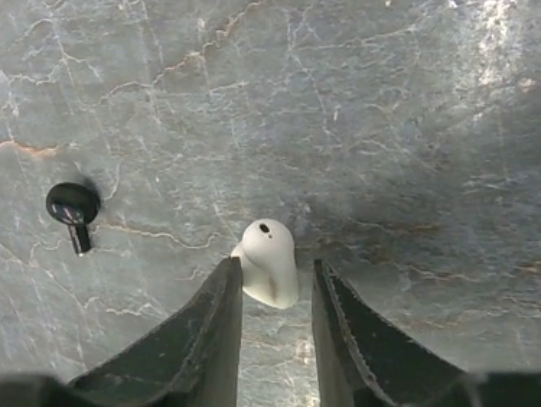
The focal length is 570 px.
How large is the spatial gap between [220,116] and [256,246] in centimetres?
3.9

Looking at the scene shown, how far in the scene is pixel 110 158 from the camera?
19.7cm

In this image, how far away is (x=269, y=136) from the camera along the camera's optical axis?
0.152 m

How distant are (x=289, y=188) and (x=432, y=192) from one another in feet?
0.133

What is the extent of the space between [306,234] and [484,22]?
2.79 inches

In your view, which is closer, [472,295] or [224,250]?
[472,295]

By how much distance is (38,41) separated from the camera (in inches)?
7.90

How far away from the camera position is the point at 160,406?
58 mm

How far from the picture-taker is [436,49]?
11.7cm

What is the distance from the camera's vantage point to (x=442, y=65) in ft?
0.385

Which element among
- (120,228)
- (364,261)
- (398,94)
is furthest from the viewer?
(120,228)

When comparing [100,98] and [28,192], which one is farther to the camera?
[28,192]

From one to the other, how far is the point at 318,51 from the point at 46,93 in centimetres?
11.9

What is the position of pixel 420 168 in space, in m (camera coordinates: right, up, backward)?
(0.034, 0.008, -0.128)

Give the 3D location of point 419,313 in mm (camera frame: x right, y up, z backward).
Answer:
(37, -28, -141)

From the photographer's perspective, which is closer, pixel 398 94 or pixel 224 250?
pixel 398 94

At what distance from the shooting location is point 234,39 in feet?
0.486

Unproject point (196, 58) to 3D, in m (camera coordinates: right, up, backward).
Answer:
(-0.021, 0.041, -0.158)

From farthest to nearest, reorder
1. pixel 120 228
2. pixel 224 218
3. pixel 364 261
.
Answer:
pixel 120 228 > pixel 224 218 > pixel 364 261

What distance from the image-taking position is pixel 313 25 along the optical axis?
0.133 metres

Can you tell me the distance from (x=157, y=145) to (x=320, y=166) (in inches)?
2.39

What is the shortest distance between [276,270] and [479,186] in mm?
58

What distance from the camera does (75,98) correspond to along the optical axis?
198mm
